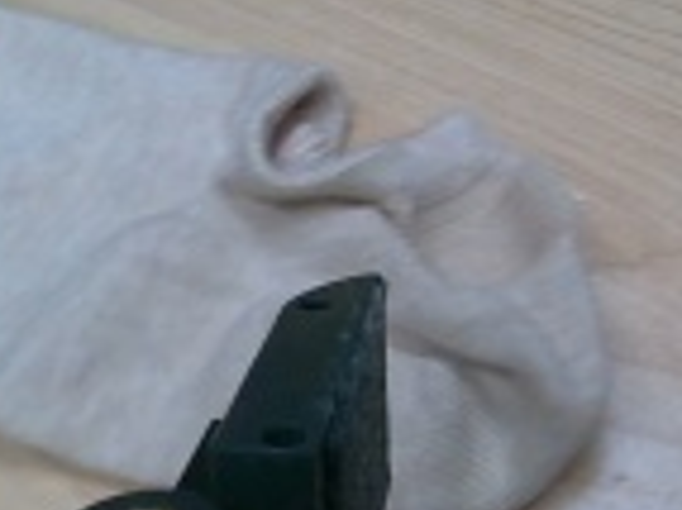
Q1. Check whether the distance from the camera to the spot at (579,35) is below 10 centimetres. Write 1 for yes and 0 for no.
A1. 0

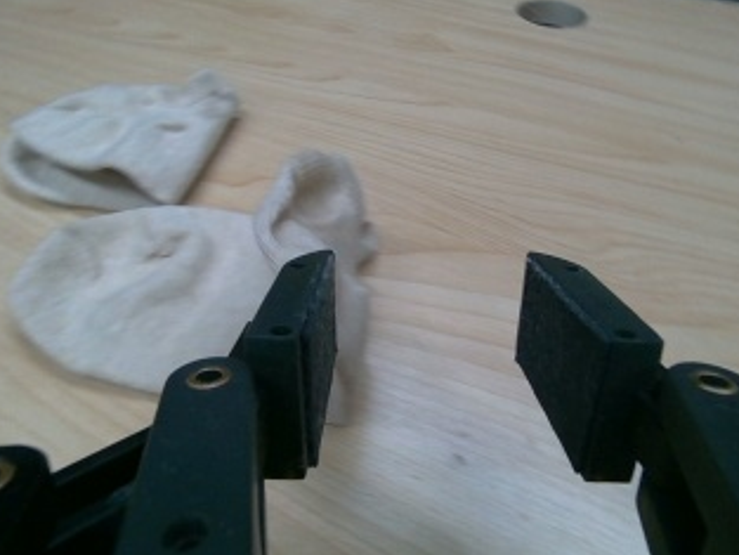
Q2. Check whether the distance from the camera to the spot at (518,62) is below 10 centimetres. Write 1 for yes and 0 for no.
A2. 0

